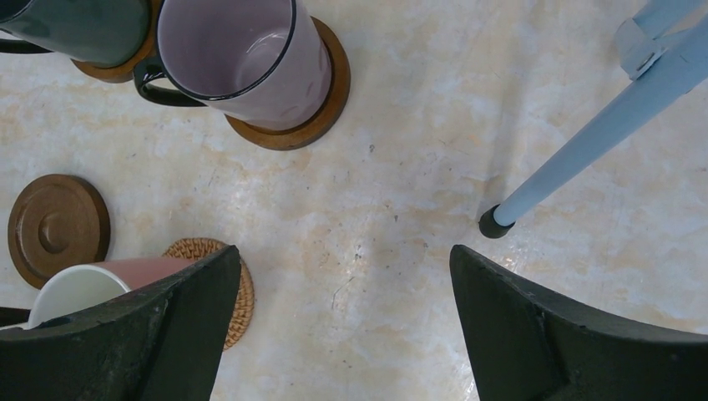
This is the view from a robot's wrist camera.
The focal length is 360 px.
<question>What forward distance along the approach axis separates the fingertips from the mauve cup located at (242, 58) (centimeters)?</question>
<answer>Approximately 18.9 centimeters.</answer>
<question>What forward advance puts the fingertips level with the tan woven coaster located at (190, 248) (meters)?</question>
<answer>The tan woven coaster located at (190, 248) is 0.087 meters ahead.</answer>
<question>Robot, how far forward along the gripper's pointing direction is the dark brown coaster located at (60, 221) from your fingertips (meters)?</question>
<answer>About 0.123 meters.</answer>
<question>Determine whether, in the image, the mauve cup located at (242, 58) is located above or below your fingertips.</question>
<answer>The mauve cup located at (242, 58) appears above the fingertips in the image.</answer>
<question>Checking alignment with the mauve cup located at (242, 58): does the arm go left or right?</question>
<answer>Confirmed: left.</answer>
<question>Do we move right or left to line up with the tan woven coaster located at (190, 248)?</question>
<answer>I'd say left.</answer>
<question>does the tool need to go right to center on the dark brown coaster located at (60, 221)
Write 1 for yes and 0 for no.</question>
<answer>0</answer>
